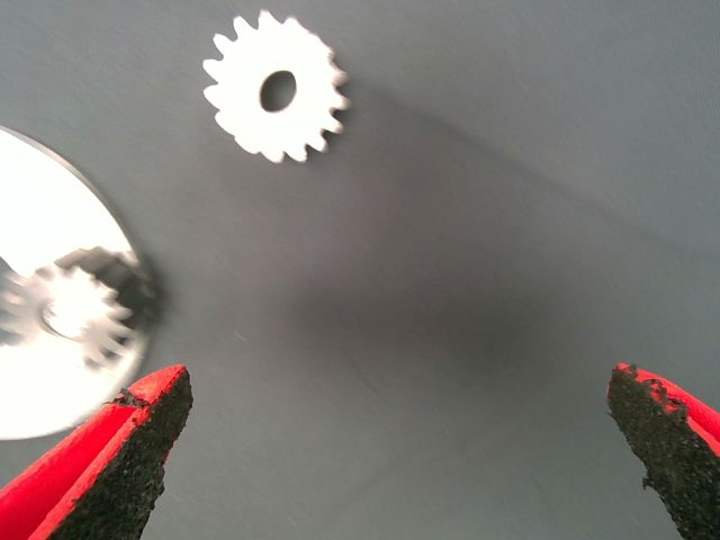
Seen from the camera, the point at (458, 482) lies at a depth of 9.2 inches.
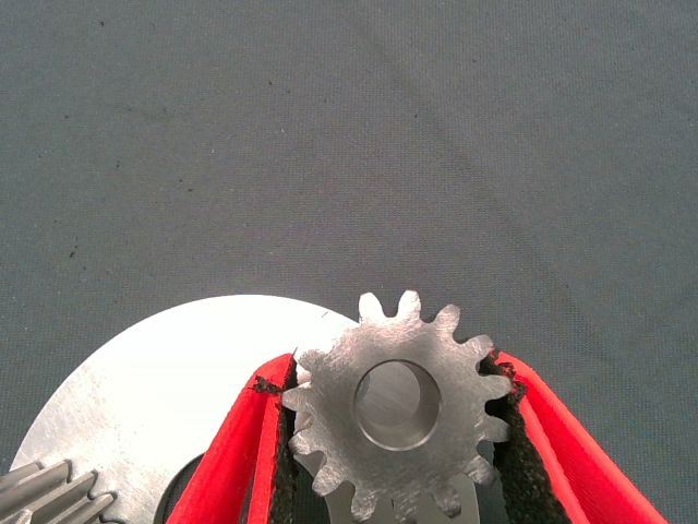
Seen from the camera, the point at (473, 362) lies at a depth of 2.9 inches.
